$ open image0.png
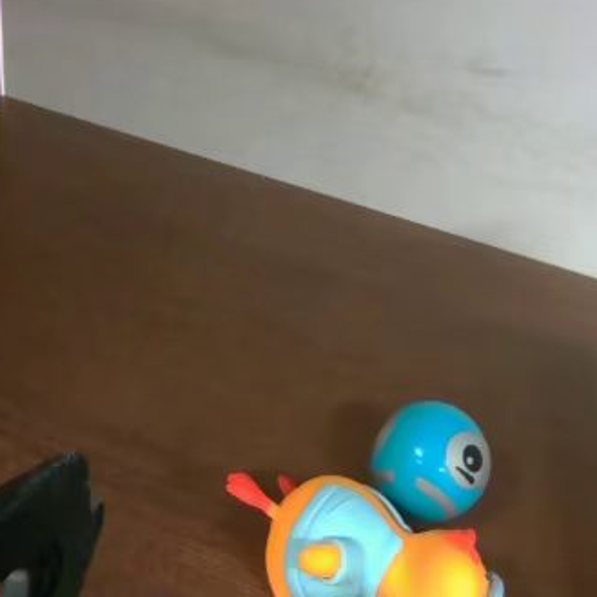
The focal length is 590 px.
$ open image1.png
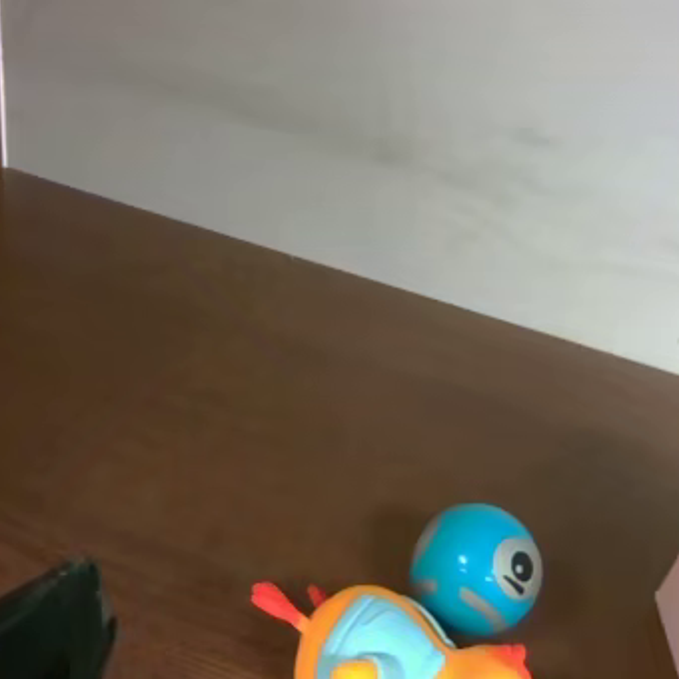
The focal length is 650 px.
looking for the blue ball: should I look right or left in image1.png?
Right
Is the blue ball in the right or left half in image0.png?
Right
